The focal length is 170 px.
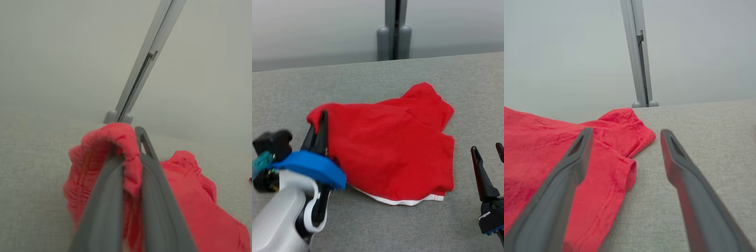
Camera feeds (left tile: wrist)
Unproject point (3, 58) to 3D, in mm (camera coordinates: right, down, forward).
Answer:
(-364, -201, 514)

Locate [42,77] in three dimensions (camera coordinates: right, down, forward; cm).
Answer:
(-26.9, -15.8, 56.2)

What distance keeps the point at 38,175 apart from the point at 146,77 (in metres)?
0.489

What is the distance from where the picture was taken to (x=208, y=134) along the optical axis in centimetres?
83.0

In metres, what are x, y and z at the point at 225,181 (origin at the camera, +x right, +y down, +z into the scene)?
(0.218, 0.122, 0.361)

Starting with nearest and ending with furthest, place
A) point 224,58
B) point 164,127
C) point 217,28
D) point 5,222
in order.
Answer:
1. point 5,222
2. point 217,28
3. point 224,58
4. point 164,127

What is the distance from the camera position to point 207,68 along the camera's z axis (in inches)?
24.02

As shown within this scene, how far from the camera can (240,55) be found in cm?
59.3

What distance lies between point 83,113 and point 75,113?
2.8cm

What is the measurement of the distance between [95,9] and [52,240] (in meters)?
0.527

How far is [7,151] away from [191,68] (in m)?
0.596

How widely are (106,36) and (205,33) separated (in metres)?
0.324

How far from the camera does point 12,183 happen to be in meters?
0.206

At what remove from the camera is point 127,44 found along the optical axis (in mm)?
533

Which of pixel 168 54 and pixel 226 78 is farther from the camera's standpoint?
pixel 226 78

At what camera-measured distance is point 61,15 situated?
1.528ft

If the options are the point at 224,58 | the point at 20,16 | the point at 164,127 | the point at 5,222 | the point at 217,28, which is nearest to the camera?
the point at 5,222

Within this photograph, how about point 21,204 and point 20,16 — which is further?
point 20,16

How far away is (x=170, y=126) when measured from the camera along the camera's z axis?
0.767 meters

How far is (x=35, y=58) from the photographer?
1.721 ft

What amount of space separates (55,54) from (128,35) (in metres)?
0.231

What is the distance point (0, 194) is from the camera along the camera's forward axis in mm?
192

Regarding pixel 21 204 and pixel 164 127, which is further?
pixel 164 127
